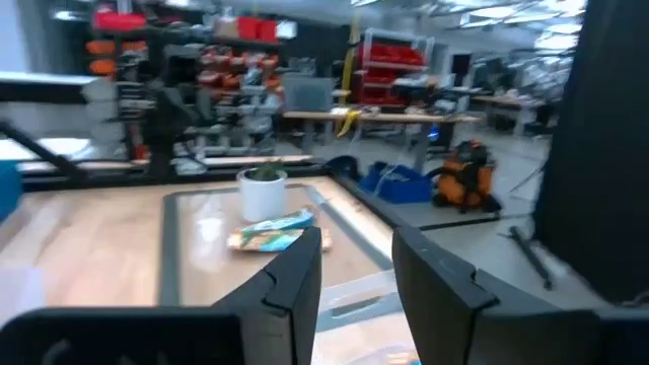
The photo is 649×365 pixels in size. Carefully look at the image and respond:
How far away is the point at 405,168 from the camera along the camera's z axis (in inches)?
125.04

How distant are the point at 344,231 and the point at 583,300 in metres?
1.938

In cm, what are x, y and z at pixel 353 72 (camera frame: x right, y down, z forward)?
(38.4, -161.2, 469.4)

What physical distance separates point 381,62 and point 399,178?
2349 millimetres

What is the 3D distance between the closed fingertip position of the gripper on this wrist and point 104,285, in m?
0.378

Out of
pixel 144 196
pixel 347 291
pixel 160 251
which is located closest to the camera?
pixel 347 291

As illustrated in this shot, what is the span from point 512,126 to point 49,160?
6552 millimetres

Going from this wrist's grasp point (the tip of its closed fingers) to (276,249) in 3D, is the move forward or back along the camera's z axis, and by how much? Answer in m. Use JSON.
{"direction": "forward", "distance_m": 0.347}

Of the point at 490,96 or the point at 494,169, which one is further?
the point at 490,96

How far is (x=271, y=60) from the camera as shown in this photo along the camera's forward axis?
2222mm

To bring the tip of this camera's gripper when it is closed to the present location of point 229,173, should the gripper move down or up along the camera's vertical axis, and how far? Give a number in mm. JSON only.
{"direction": "up", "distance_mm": 44}

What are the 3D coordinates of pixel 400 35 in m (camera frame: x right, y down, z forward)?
(1.128, -2.294, 5.032)

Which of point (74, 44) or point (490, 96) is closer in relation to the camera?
point (74, 44)

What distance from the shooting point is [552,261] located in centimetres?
217.0

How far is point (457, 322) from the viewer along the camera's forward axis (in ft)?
0.214

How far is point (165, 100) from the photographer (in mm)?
484

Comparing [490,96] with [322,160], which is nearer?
[322,160]

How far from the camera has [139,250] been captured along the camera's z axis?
0.437 m

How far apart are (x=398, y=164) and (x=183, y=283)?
299.7cm

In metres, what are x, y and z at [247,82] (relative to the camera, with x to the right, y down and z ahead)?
(-0.518, -0.679, 2.168)

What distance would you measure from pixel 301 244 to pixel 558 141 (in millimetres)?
2685

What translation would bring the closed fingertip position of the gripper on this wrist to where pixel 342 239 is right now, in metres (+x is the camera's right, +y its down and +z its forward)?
(0.014, 0.065, 0.401)

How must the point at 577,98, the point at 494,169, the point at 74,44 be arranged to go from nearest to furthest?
the point at 577,98
the point at 494,169
the point at 74,44

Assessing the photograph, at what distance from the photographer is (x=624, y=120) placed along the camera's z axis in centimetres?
174.7

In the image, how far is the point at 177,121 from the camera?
0.489 metres

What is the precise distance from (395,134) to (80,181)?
4.711 meters

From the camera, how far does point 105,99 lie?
2.336 metres
